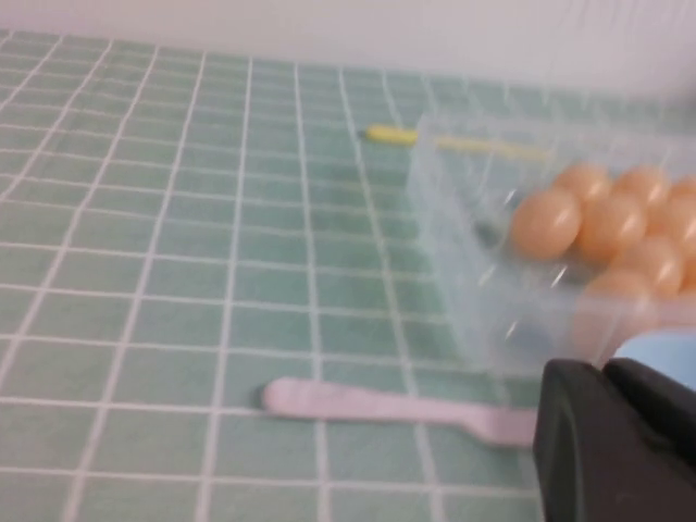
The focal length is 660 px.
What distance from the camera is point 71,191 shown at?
399mm

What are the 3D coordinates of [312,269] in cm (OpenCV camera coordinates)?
(-2.1, 0.1, 37.1)

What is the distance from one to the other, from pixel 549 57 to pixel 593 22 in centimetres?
5.1

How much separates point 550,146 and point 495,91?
0.212m

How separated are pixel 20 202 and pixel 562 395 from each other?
14.19 inches

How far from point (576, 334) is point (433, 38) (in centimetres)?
42.0

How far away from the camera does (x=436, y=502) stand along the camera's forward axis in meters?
0.256

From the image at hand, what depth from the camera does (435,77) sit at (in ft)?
2.230

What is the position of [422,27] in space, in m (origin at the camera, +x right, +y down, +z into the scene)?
(0.070, -0.233, 0.645)

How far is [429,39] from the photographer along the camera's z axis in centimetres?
65.3

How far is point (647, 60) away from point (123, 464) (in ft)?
2.156

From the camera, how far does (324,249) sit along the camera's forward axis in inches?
15.38

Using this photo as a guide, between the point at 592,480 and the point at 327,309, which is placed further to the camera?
the point at 327,309

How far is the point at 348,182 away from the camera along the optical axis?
0.466m

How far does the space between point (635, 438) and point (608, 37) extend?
67.6 cm

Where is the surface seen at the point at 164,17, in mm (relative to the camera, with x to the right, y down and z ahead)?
(-171, -231, 616)

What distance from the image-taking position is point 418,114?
0.596m

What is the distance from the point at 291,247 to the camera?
38.7cm

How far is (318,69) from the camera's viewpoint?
66.1 centimetres

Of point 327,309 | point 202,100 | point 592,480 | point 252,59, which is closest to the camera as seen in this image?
point 592,480

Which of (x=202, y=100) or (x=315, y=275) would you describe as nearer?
(x=315, y=275)

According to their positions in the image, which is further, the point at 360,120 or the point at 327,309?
the point at 360,120

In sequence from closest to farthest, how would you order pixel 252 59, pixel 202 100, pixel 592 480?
pixel 592 480
pixel 202 100
pixel 252 59
